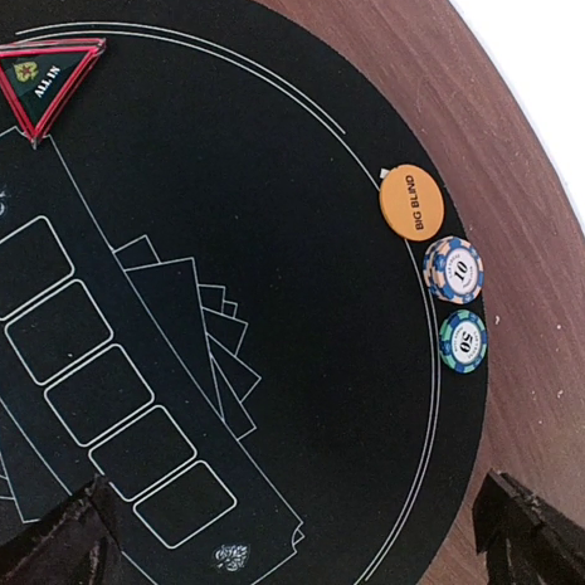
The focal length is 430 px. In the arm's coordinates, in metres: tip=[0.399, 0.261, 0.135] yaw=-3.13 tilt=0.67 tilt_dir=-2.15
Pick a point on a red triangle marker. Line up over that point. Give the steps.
Red triangle marker: pixel (38, 72)
Going straight down, the gripper lands at: (205, 420)
Offset right in the picture ≈ -0.097 m
Offset up in the picture ≈ 0.173 m
Picture right, in the arm's axes = (cos(yaw), sin(yaw)) = (cos(-3.13), sin(-3.13)) = (-1.000, -0.012)
Picture up, in the arm's axes = (-sin(yaw), cos(yaw)) = (0.012, -1.000)
Move = offset right × picture right + offset up × picture up = -0.097 × (-1.000, -0.012) + 0.173 × (0.012, -1.000) = (0.099, -0.172) m
Target = tip + move = (0.399, 0.261) + (0.099, -0.172) = (0.498, 0.089) m
Distance to move = √(0.099² + (-0.172)²) = 0.198 m
Lined up already (within 0.02 m)? 0.198 ≥ 0.02, so no
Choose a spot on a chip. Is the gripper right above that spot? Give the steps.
Chip: pixel (462, 334)
Going straight down, the gripper lands at: (205, 420)
Offset right in the picture ≈ 0.160 m
Offset up in the picture ≈ 0.039 m
Picture right, in the arm's axes = (cos(yaw), sin(yaw)) = (cos(-3.13), sin(-3.13)) = (-1.000, -0.012)
Picture up, in the arm's axes = (-sin(yaw), cos(yaw)) = (0.012, -1.000)
Move = offset right × picture right + offset up × picture up = 0.160 × (-1.000, -0.012) + 0.039 × (0.012, -1.000) = (-0.160, -0.041) m
Target = tip + move = (0.399, 0.261) + (-0.160, -0.041) = (0.239, 0.220) m
Distance to move = √((-0.160)² + (-0.041)²) = 0.165 m
Lined up (within 0.02 m)? 0.165 ≥ 0.02, so no
